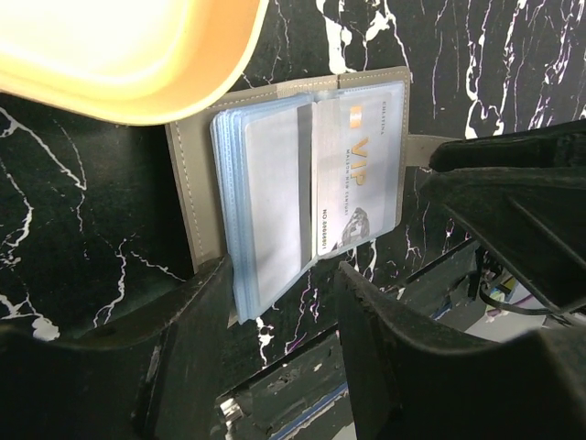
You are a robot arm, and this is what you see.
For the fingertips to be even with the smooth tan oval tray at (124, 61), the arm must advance 38 mm.
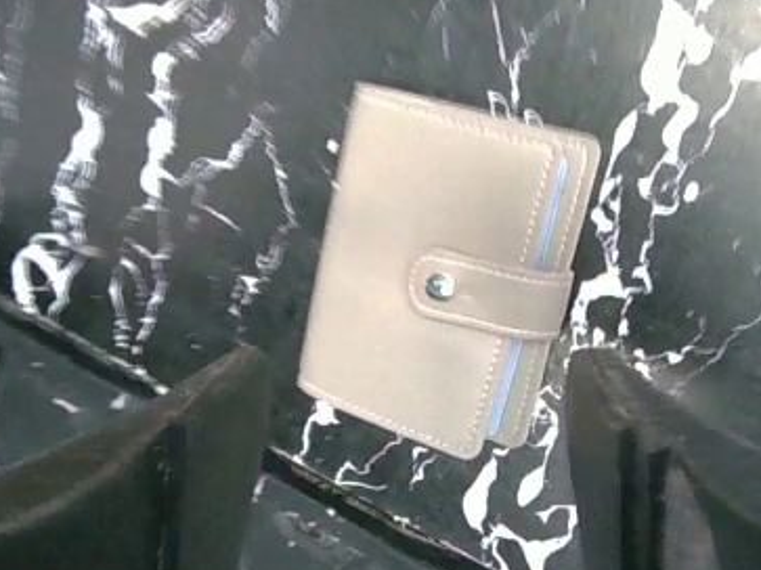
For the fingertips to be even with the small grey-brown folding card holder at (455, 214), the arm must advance 91 mm.
